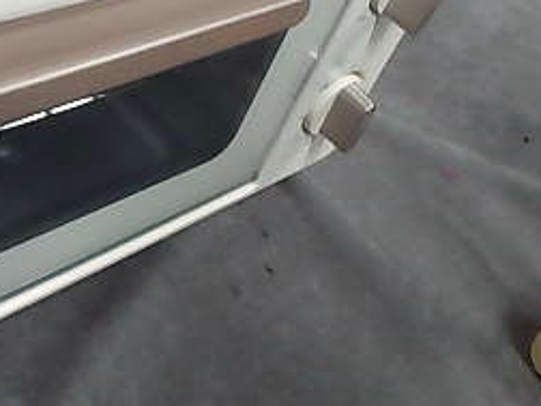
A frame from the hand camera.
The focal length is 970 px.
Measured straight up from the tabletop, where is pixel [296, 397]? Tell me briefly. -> Measured up from the tabletop, pixel [296, 397] is at 0.000 m.
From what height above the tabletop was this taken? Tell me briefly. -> The camera is 0.348 m above the tabletop.
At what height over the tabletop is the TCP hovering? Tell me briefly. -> To bring its tips level with the tabletop, the hand must descend 0.249 m.
